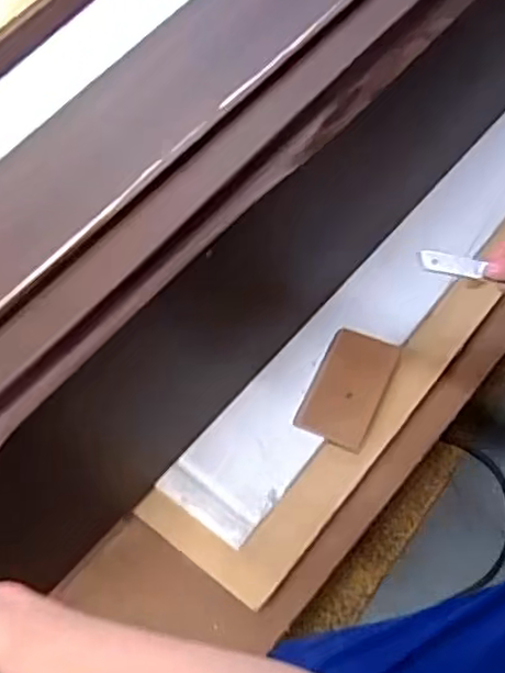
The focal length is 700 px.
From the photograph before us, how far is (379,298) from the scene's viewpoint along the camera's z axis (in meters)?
0.837

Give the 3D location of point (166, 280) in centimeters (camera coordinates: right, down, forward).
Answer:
(-6.6, -4.2, 55.8)

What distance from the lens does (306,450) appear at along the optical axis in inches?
30.24

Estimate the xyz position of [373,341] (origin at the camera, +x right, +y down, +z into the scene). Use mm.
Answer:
(140, 7, 802)

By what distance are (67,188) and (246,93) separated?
35.6cm

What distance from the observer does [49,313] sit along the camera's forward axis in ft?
1.714

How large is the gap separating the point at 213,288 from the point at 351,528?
1.016ft

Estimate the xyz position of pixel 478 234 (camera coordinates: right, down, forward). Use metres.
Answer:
(0.283, -0.127, 0.881)

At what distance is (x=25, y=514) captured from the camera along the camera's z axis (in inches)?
28.33

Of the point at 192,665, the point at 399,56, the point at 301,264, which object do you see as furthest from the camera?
the point at 301,264

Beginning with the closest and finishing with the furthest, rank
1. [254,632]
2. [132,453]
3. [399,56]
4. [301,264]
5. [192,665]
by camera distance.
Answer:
[192,665] < [399,56] < [254,632] < [132,453] < [301,264]

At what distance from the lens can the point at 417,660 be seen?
16.74 inches

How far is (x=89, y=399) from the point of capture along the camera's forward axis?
2.484ft

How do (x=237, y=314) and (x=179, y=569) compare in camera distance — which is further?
(x=237, y=314)

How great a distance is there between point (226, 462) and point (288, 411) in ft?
0.299

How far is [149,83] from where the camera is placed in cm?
92.6

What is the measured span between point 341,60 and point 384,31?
0.053 meters

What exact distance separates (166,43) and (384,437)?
2.010 ft

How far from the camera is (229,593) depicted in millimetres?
724

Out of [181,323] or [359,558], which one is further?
[359,558]

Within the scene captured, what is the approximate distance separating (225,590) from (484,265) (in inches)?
16.58

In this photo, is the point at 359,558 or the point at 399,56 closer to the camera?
the point at 399,56

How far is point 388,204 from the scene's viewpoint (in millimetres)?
898
